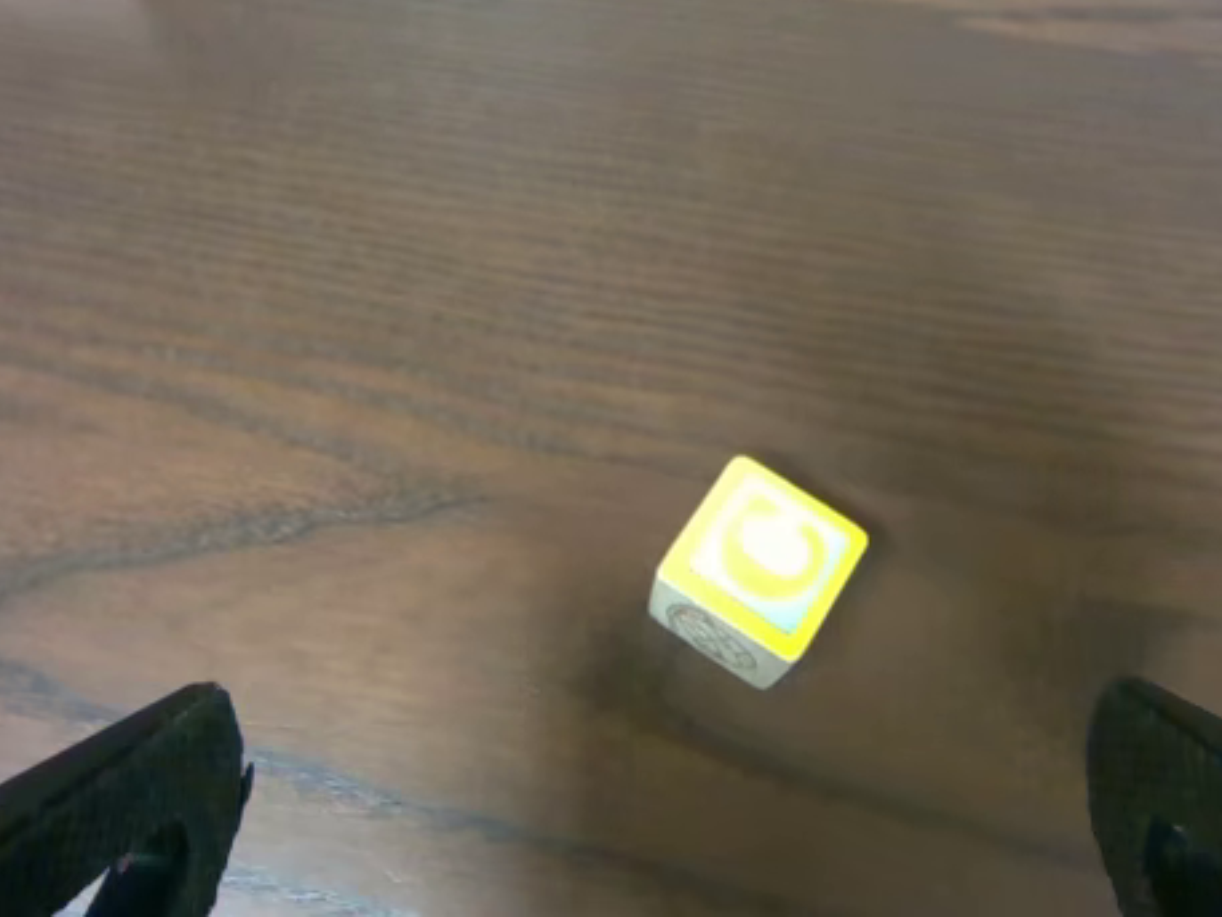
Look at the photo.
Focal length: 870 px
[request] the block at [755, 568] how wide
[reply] 29mm
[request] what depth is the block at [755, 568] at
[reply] 159mm
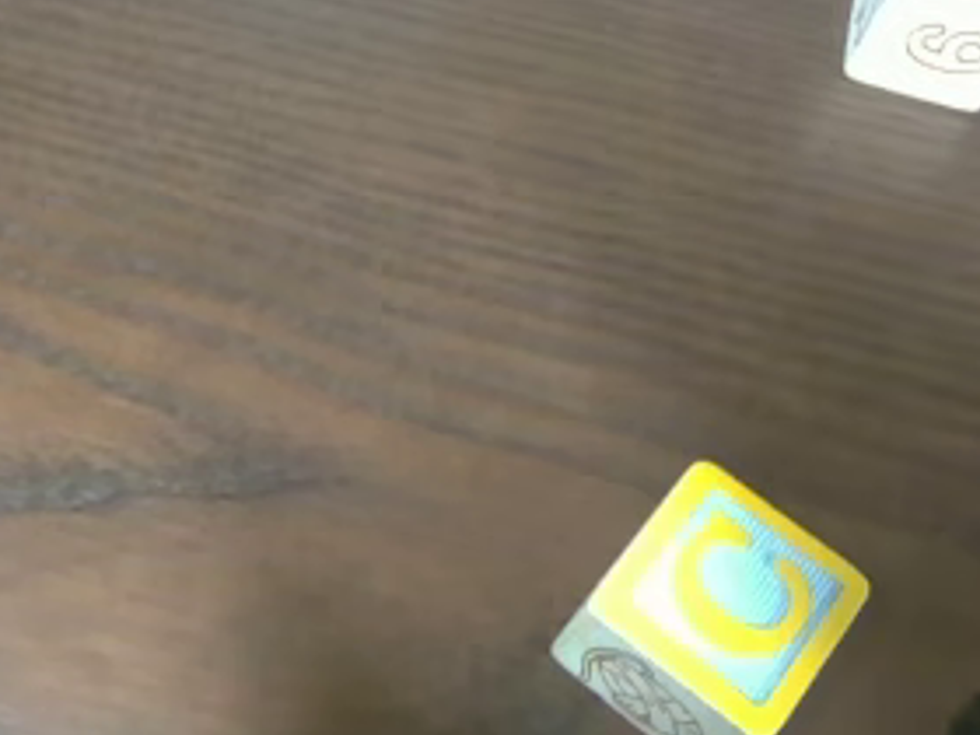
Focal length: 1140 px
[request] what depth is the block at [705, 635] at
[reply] 154mm
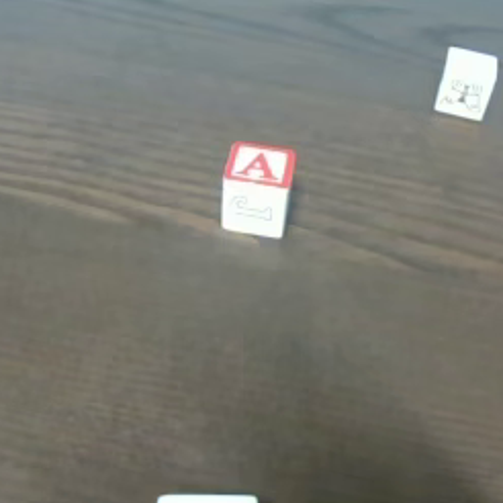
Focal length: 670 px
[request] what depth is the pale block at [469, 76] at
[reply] 391mm
